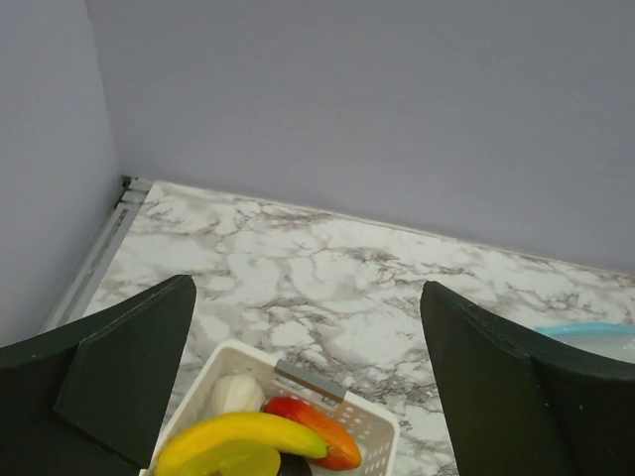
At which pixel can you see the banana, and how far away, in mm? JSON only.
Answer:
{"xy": [239, 436], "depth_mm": 350}

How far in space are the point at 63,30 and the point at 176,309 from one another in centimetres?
47.9

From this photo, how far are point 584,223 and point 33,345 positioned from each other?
835 mm

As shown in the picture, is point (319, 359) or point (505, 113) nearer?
point (319, 359)

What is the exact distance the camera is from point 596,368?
68 millimetres

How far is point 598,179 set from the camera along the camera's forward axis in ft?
2.088

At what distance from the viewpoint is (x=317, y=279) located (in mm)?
606

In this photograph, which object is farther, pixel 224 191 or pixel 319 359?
pixel 224 191

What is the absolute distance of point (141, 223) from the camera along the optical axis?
1.967 ft

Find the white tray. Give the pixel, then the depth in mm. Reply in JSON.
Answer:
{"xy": [382, 421], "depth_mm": 402}

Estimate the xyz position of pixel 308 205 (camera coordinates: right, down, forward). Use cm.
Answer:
(-2.2, -6.7, 71.1)

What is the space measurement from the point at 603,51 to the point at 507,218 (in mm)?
298

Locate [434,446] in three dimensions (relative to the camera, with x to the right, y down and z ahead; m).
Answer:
(0.140, 0.251, 0.474)

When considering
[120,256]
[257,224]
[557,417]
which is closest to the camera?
[557,417]

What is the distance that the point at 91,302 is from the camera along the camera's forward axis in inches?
19.59

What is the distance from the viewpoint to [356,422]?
1.384 ft

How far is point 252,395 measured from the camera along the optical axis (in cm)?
40.6

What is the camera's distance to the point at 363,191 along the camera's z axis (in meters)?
0.682

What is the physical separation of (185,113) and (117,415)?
0.567 meters
